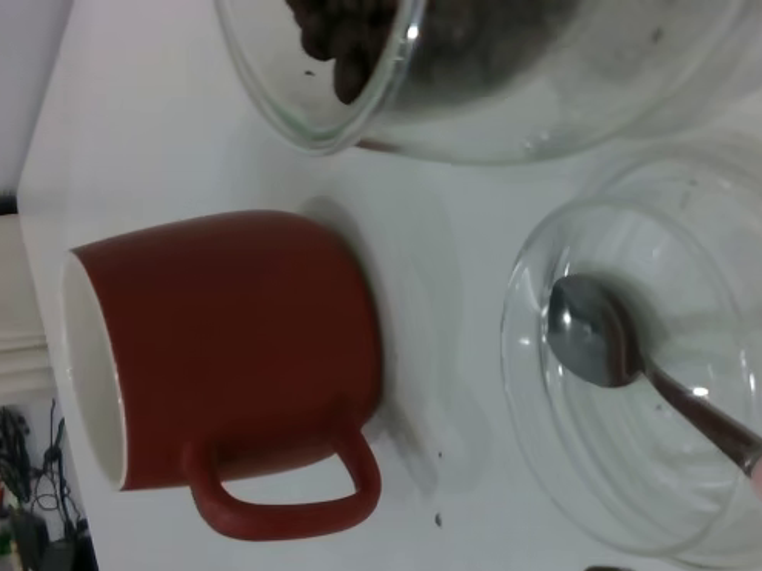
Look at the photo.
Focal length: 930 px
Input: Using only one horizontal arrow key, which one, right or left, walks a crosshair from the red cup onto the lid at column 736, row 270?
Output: right
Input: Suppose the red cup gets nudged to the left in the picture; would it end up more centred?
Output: no
